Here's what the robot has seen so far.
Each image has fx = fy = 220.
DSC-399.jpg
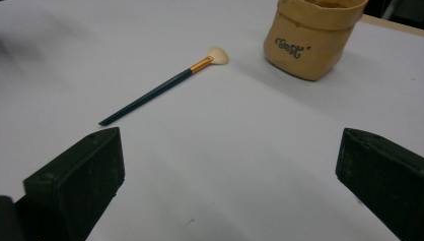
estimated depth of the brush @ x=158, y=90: 22.4 cm.
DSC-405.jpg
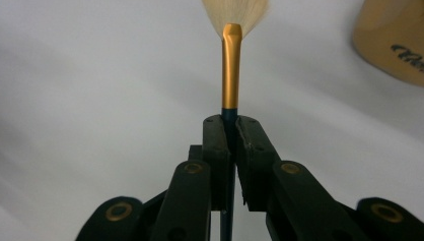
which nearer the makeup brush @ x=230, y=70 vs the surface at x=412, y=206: The makeup brush @ x=230, y=70.
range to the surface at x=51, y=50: 19.2 cm.
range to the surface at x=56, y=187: 18.3 cm.
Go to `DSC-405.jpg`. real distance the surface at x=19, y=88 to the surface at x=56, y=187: 9.4 cm.
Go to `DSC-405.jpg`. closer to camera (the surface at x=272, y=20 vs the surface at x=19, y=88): The surface at x=272, y=20.
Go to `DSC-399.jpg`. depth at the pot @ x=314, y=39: 20.6 cm.
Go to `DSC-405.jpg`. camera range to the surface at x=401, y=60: 12.9 cm.
